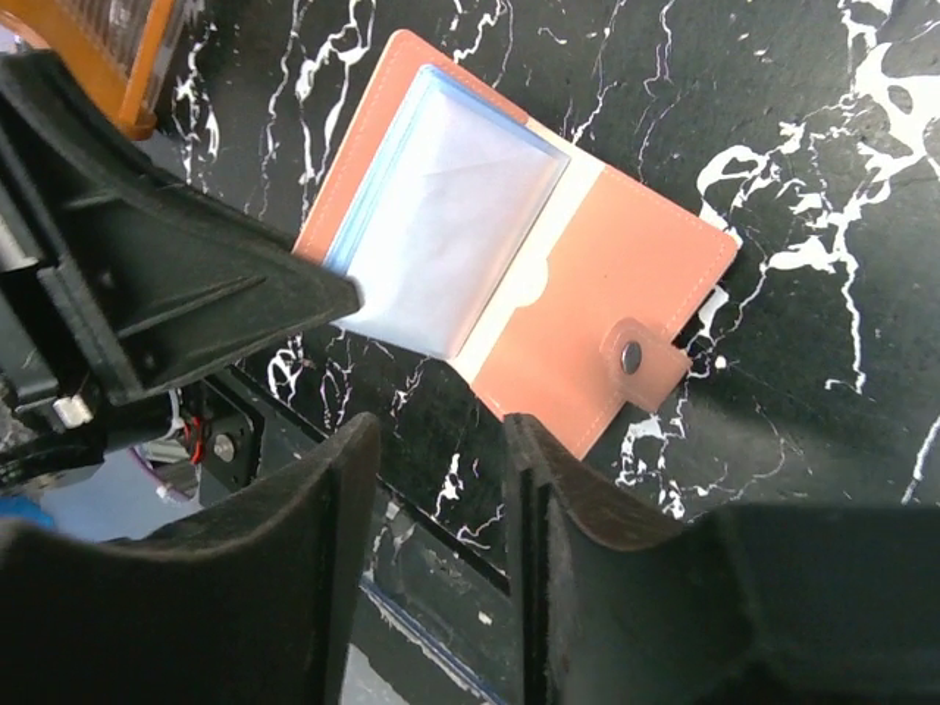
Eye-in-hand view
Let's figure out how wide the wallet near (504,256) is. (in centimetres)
Around 13.2 cm

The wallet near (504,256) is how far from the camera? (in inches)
Around 9.0 in

